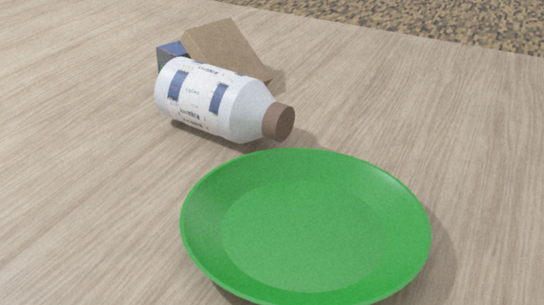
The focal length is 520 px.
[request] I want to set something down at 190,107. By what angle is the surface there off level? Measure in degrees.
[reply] Around 82°
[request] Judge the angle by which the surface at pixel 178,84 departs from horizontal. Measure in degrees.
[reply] Around 51°
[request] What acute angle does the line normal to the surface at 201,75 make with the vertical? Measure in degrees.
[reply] Around 21°
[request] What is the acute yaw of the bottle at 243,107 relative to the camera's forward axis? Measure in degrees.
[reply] Around 58°
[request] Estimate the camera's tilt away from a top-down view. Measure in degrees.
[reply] Around 57°
